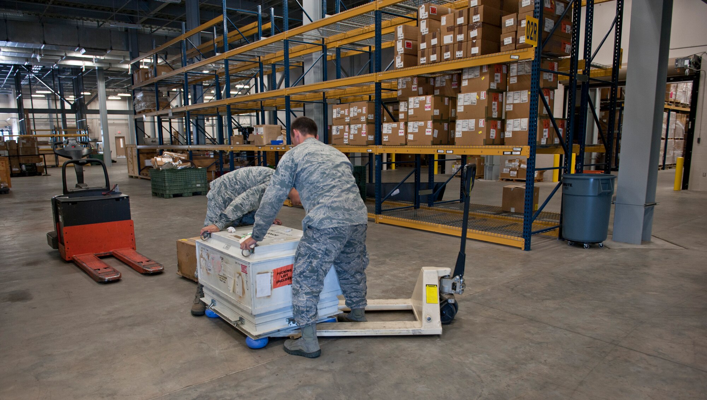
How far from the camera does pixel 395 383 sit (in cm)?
274

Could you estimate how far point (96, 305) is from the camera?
4.22m

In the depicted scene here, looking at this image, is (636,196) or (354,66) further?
(354,66)

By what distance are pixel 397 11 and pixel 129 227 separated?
578 centimetres

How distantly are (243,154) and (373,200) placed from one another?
11.1 meters

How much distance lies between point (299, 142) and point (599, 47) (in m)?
5.59

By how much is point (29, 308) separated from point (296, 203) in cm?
292

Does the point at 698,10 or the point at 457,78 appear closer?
the point at 457,78

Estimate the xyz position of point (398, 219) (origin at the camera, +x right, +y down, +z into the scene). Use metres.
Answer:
(0.83, 0.35, 7.87)

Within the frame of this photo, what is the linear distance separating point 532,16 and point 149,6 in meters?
17.7

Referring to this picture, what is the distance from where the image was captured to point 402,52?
7.45m

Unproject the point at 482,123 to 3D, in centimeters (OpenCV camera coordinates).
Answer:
(187, -111, 624)

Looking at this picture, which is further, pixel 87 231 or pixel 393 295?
pixel 87 231

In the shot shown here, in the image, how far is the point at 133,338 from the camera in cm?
348

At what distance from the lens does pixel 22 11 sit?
17312 millimetres

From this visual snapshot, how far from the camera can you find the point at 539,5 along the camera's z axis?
18.9 feet

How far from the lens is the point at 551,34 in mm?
6000

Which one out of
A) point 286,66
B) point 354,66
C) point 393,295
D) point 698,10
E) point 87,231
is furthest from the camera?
point 354,66

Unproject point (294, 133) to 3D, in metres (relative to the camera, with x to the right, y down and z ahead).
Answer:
(-0.46, -0.52, 3.37)

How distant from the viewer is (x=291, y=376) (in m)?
2.85

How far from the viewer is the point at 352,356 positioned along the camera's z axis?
312 centimetres

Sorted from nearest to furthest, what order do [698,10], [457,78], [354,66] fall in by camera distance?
[457,78] < [698,10] < [354,66]

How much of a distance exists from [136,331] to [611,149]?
737cm
